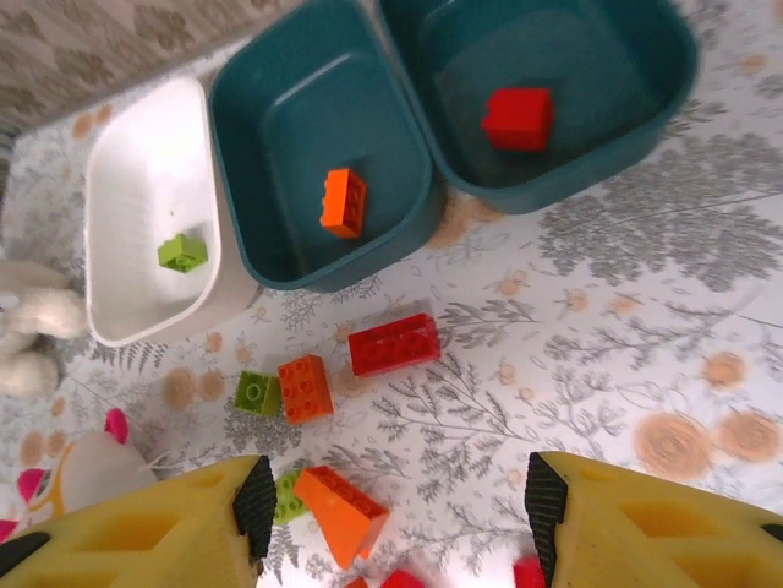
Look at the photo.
(1) Rotate the picture so its left edge becomes the top. Is the green stub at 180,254 now above or below the orange brick at 302,376?
(A) above
(B) below
Solution: A
(2) Pulling the green stub toward the side edge of the photo it's farthest from: right or left?
(A) right
(B) left
Solution: A
(3) Reading the image line by line, starting at the top like a page of text, which of the orange brick at 302,376 or the green stub comes earlier?
(A) the orange brick
(B) the green stub
Solution: B
